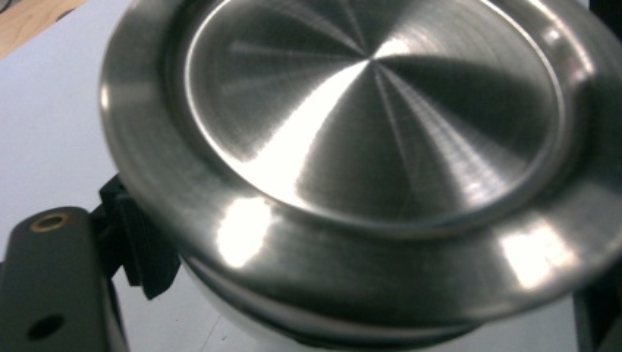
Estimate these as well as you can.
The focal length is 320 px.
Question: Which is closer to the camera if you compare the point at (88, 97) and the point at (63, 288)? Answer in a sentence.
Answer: When the point at (88, 97) and the point at (63, 288) are compared by distance to the camera, the closer is the point at (63, 288).

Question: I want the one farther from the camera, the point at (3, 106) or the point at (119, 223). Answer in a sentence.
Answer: Of the point at (3, 106) and the point at (119, 223), the more remote from the camera is the point at (3, 106).

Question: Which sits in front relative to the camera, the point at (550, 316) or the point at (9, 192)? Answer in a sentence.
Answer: Of the two, the point at (550, 316) and the point at (9, 192), the one nearest the camera is the point at (550, 316).

